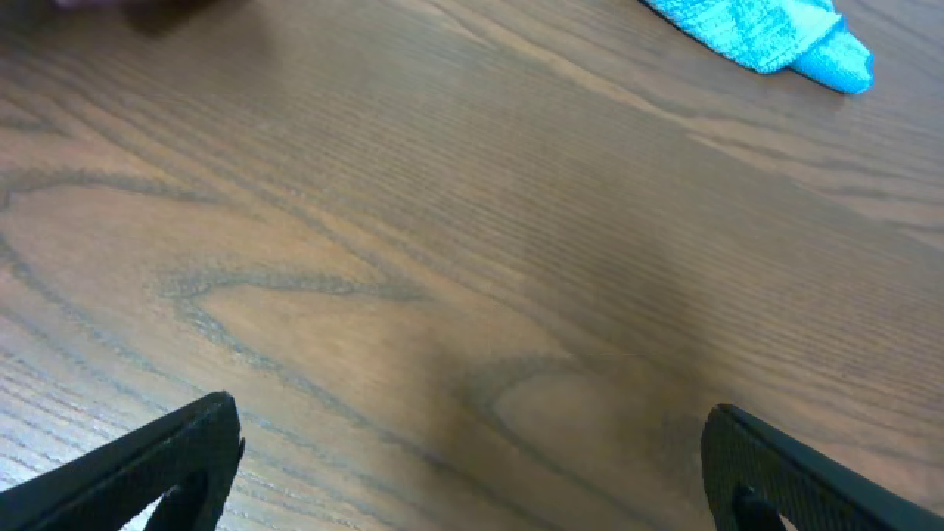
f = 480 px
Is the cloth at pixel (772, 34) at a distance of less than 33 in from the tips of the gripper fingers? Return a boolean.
true
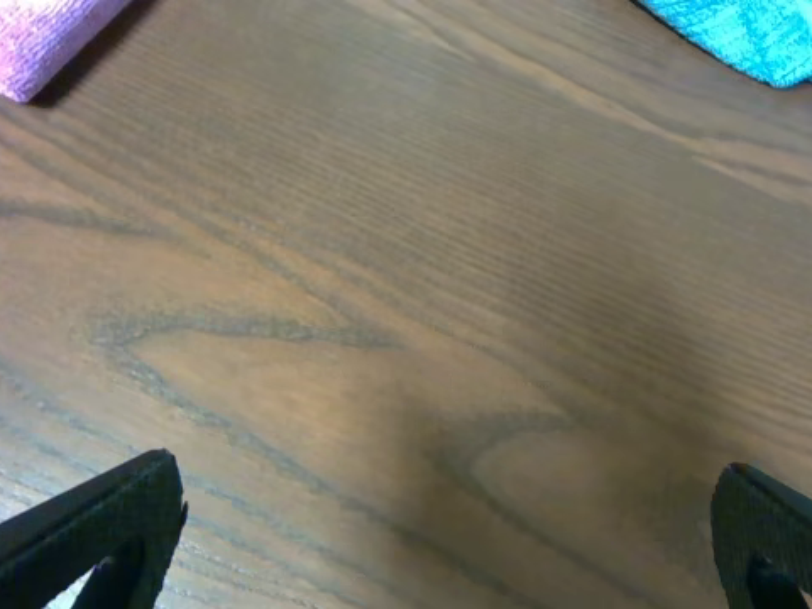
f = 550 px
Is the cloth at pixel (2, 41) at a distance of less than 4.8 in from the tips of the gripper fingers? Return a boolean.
false
